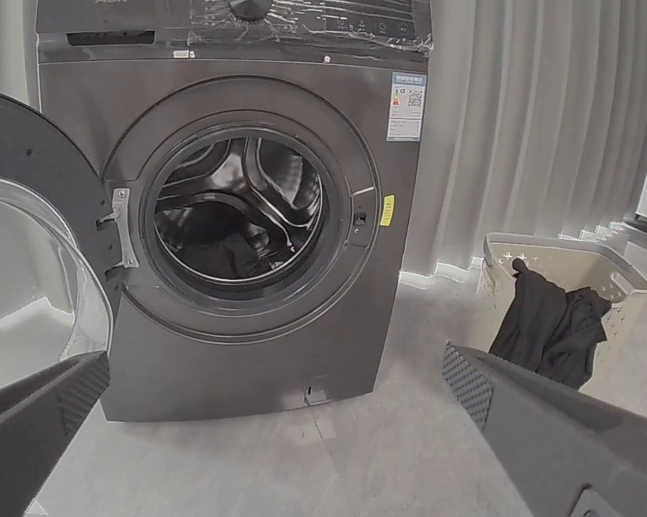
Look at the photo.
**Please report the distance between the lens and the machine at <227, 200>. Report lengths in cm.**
78.8 cm

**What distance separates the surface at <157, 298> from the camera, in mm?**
561 mm

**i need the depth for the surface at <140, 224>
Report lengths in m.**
0.488 m

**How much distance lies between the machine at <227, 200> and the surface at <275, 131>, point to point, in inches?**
13.5 in

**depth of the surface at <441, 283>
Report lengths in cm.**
135.9 cm

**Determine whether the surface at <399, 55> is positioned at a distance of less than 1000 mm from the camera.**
yes

